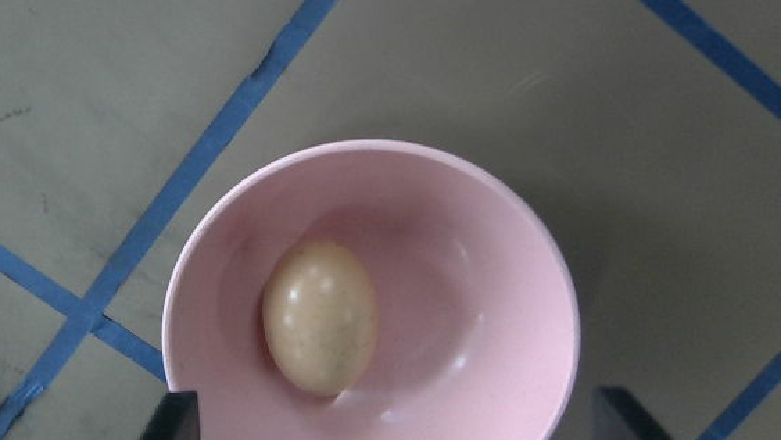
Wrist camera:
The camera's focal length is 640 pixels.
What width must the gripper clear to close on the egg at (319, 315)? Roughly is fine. 0.04 m wide.
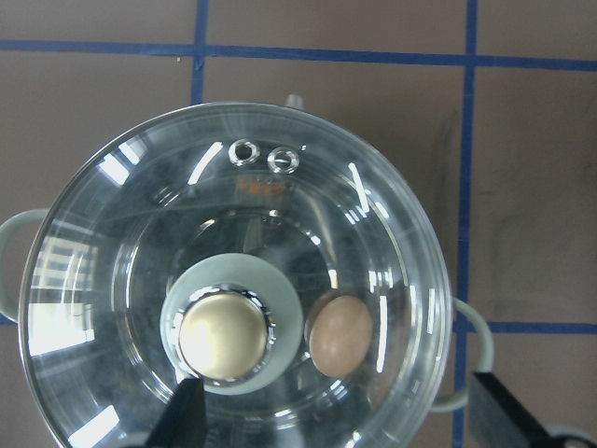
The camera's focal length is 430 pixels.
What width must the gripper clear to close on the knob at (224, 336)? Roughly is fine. 0.04 m wide.
